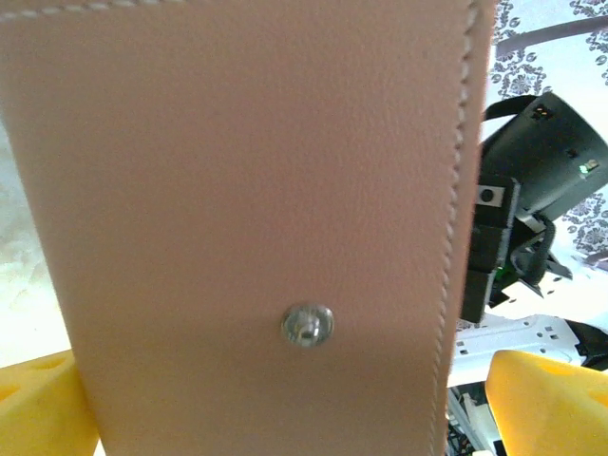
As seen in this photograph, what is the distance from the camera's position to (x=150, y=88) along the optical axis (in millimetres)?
61

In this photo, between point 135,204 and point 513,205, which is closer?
point 135,204

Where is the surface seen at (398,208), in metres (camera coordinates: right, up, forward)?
(0.017, 0.004, 0.064)

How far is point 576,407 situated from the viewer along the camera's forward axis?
66mm

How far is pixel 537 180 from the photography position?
212 millimetres

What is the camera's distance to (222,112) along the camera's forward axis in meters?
0.061

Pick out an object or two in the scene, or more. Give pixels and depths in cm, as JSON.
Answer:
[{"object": "metal snap stud", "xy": [307, 325], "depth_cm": 7.3}]

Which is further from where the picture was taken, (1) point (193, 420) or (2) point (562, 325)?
(2) point (562, 325)

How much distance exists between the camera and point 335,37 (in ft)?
0.186

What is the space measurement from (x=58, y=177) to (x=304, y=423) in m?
0.070

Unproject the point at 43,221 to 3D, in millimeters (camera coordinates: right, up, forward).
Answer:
(-47, 2, 68)

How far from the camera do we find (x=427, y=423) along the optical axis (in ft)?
0.261

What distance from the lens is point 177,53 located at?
2.31 inches

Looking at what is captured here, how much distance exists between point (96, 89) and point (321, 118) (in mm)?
38

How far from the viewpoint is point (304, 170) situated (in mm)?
64

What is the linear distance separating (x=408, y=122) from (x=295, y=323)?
0.042 meters

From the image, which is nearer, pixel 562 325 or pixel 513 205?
pixel 513 205
